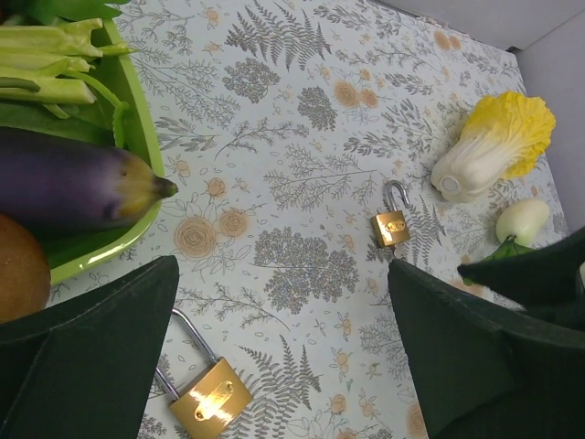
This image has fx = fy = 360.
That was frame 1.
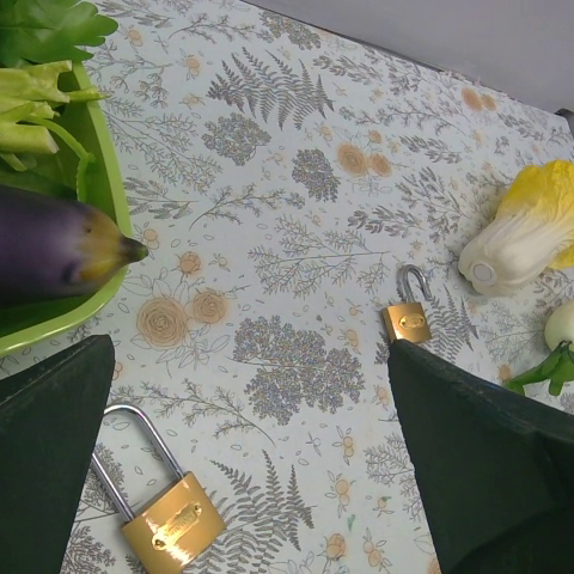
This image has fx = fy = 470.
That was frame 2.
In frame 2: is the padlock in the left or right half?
left
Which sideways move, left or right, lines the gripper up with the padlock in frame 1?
right
